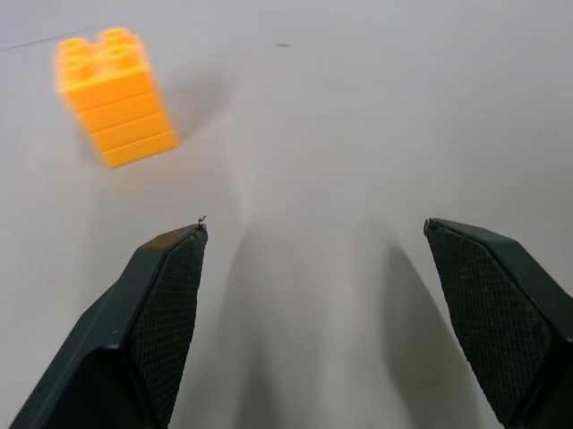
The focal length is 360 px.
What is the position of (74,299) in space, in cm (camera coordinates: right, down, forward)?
(-6.7, 2.7, 11.1)

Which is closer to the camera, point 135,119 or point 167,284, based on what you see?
point 167,284

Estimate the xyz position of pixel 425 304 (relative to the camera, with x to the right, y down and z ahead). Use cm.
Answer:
(4.1, 2.6, 10.4)

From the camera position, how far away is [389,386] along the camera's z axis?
0.093m

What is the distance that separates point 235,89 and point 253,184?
6.0cm

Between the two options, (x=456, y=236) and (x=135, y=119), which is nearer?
(x=456, y=236)

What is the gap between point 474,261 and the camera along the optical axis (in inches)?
2.98

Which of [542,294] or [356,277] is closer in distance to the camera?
[542,294]

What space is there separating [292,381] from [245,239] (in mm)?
48

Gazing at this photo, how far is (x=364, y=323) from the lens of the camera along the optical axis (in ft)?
0.339

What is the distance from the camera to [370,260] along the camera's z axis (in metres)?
0.114

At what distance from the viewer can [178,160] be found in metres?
0.148

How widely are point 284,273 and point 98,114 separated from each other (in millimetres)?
89

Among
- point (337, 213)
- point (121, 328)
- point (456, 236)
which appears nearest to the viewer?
point (121, 328)

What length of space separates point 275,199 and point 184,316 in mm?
62

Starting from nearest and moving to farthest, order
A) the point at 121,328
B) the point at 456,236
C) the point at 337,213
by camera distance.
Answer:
the point at 121,328, the point at 456,236, the point at 337,213

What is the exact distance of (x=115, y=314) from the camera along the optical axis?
0.192 ft

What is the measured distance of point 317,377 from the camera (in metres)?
0.096

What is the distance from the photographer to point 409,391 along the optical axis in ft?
0.300

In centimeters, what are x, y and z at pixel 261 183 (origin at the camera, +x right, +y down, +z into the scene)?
(-0.9, -1.2, 13.6)

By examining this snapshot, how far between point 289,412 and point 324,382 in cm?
1.2

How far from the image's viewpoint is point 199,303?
0.354ft

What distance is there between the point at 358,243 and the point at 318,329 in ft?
0.105
